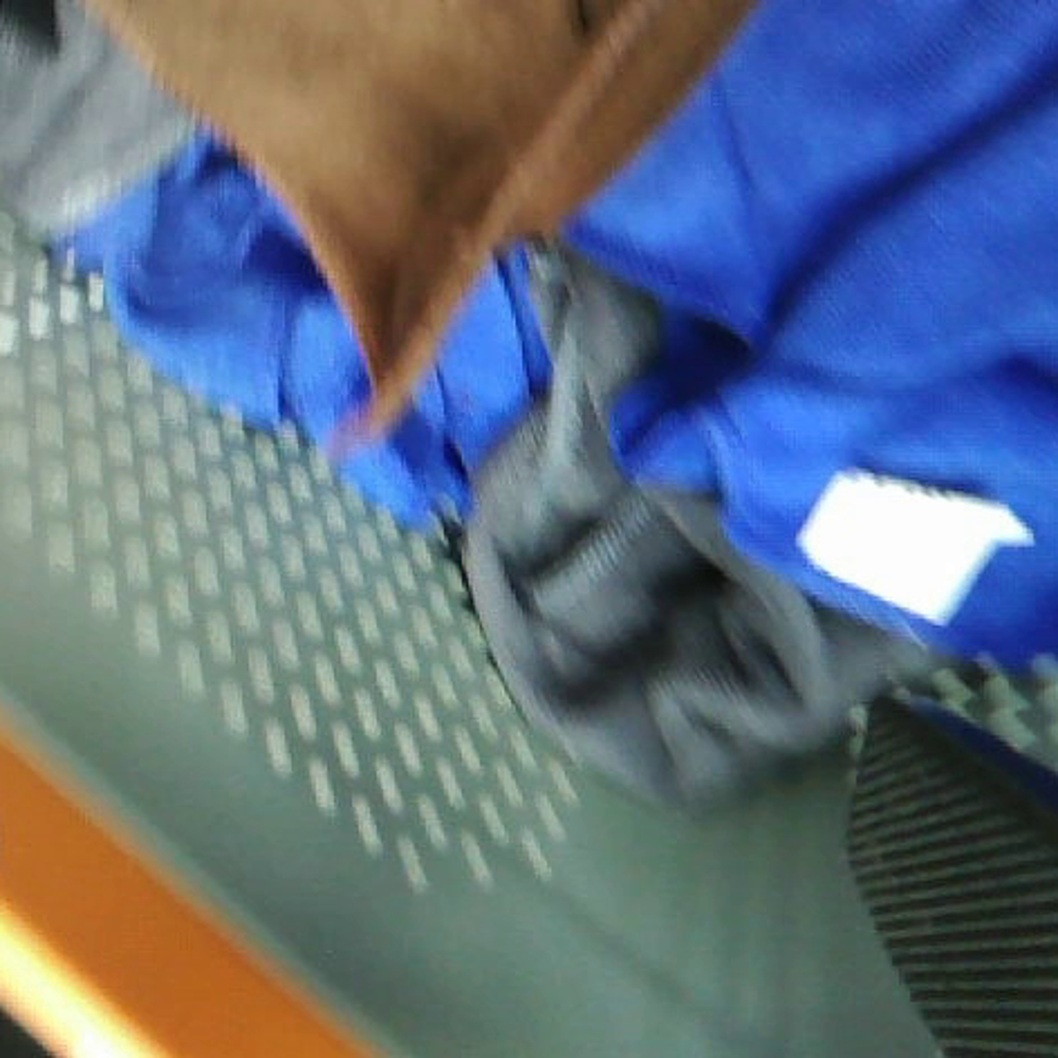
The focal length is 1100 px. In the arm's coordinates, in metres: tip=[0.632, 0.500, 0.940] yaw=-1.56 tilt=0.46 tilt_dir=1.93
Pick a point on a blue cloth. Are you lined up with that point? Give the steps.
Blue cloth: at (873, 270)
Going straight down, the gripper lands at: (692, 352)
Gap right in the image: about 0.030 m
Gap up in the image: about 0.026 m
Image right, in the arm's axes = (cos(yaw), sin(yaw)) = (cos(-1.56), sin(-1.56)) = (0.011, -1.000)
Image up, in the arm's axes = (-sin(yaw), cos(yaw)) = (1.000, 0.011)
Move = gap right * image right + gap up * image up = 0.030 * (0.011, -1.000) + 0.026 * (1.000, 0.011) = (0.026, -0.030) m
New position = tip + move = (0.632, 0.500) + (0.026, -0.030) = (0.658, 0.470) m
Length of the move = sqrt(0.026^2 + (-0.030)^2) = 0.040 m
Lined up (within 0.02 m)? 0.040 >= 0.02, so no
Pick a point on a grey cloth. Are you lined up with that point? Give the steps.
Grey cloth: at (648, 628)
Going straight down, the gripper lands at: (692, 352)
Gap right in the image: about 0.002 m
Gap up in the image: about -0.058 m
Image right, in the arm's axes = (cos(yaw), sin(yaw)) = (cos(-1.56), sin(-1.56)) = (0.011, -1.000)
Image up, in the arm's axes = (-sin(yaw), cos(yaw)) = (1.000, 0.011)
Move = gap right * image right + gap up * image up = 0.002 * (0.011, -1.000) + (-0.058) * (1.000, 0.011) = (-0.058, -0.003) m
New position = tip + move = (0.632, 0.500) + (-0.058, -0.003) = (0.574, 0.497) m
Length of the move = sqrt((-0.058)^2 + (-0.003)^2) = 0.058 m
Lined up (within 0.02 m)? 0.058 >= 0.02, so no
